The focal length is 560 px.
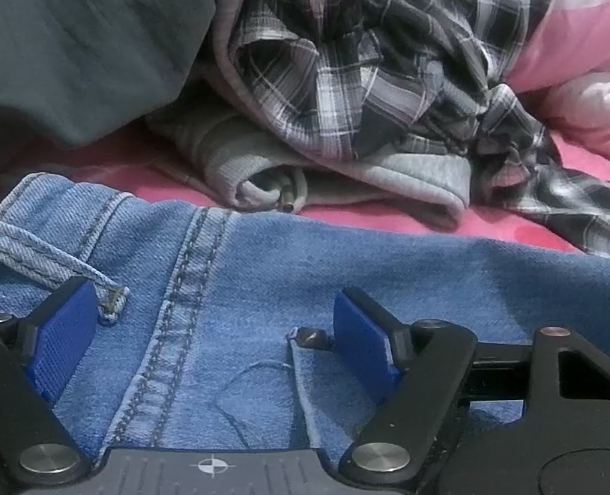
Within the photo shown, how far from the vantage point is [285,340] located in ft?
0.52

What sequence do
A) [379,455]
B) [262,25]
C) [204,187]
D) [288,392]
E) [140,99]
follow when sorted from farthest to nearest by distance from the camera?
1. [204,187]
2. [262,25]
3. [140,99]
4. [288,392]
5. [379,455]

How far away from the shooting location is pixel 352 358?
0.14 meters

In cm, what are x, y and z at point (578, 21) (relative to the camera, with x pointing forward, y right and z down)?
(45.1, 26.4, -19.7)

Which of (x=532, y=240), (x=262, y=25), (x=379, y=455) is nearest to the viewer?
(x=379, y=455)

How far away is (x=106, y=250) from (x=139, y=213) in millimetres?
16

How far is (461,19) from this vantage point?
1.152 feet

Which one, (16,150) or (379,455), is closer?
(379,455)

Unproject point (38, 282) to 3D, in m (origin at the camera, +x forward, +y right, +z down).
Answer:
(0.147, -0.075, 0.012)

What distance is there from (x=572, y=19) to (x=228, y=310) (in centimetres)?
45.5

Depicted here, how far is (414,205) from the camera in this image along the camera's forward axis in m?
0.31

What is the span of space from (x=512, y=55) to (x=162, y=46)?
30.2 cm

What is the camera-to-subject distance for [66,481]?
0.191ft

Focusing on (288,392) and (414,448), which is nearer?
(414,448)

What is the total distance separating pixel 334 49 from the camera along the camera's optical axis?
267 mm

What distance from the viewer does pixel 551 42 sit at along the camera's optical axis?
0.46 m

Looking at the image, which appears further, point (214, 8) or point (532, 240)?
point (532, 240)

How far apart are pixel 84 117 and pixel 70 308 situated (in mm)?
97

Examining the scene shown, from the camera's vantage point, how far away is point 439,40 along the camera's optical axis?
308mm

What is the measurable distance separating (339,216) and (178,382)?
16.8 centimetres

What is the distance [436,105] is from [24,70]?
226mm

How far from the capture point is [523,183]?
352 mm

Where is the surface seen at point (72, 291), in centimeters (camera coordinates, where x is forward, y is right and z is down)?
(12.4, -5.4, 1.1)
